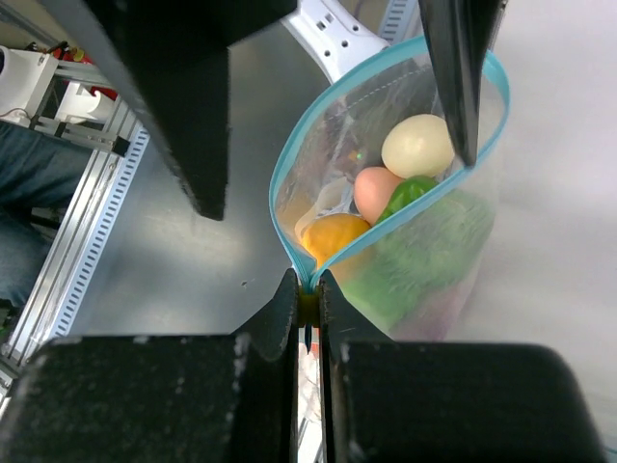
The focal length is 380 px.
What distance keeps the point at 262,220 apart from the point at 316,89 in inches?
8.00

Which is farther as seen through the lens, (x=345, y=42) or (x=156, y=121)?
(x=345, y=42)

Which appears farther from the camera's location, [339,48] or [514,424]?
[339,48]

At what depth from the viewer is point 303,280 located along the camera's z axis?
0.436 feet

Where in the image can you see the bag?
[434,252]

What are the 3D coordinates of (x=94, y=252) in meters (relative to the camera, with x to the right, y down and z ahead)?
(-0.371, 0.031, 0.637)

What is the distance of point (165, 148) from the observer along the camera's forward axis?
13.5 centimetres

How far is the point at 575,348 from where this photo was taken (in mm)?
358

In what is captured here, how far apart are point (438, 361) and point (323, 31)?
362 mm

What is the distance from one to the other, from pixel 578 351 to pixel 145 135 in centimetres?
67.8

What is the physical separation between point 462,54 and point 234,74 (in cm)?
57.0

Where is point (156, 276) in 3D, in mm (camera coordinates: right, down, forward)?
(-239, 65, 574)

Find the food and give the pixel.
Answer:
(417, 145)

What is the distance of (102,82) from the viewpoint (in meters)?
0.70

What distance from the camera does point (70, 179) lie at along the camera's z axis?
2.961 ft

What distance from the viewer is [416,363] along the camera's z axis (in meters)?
0.03

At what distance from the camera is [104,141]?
2.137 feet

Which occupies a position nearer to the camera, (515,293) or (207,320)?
(515,293)

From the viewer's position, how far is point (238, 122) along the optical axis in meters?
0.58
